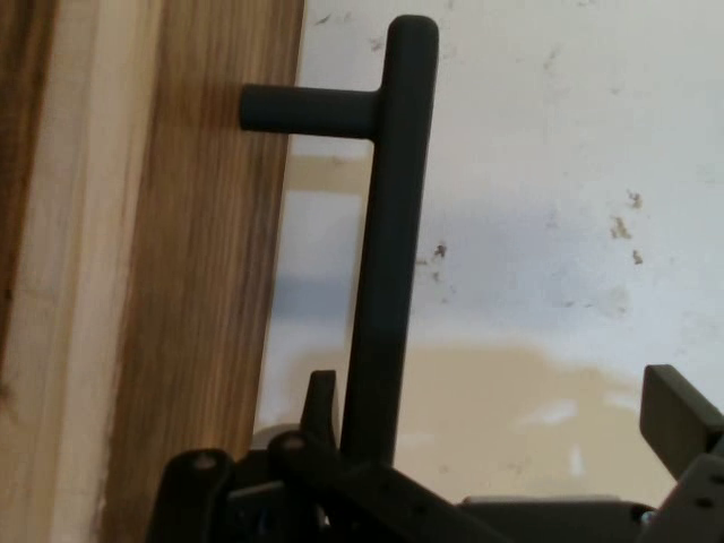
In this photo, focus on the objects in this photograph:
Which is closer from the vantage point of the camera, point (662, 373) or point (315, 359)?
point (662, 373)

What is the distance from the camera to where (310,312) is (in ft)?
0.87

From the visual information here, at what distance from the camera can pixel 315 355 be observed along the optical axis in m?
0.26

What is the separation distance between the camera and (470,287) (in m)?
0.25

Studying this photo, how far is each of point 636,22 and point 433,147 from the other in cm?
8.5

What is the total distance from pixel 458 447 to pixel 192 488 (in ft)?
0.51

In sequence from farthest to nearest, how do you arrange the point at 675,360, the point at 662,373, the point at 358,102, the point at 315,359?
the point at 315,359, the point at 675,360, the point at 358,102, the point at 662,373

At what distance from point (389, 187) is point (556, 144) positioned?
10.6 centimetres

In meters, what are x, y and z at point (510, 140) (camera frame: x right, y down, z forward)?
(0.055, -0.049, 0.256)

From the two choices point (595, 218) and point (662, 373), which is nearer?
point (662, 373)

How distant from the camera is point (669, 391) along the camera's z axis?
0.16 m

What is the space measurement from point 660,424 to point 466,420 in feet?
0.31

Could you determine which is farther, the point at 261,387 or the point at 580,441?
the point at 261,387

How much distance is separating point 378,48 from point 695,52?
0.12 m

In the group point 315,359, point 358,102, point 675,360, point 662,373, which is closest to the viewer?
point 662,373

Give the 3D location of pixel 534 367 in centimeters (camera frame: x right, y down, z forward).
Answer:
(6.2, 3.5, 24.7)

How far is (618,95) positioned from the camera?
0.823 feet

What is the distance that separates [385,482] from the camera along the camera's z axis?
10.9 centimetres

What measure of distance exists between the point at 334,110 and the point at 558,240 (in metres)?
0.11

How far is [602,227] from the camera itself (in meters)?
0.25

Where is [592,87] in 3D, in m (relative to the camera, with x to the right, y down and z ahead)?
(0.084, -0.067, 0.253)

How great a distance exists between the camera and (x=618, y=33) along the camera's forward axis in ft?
0.83

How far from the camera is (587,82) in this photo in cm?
25.3
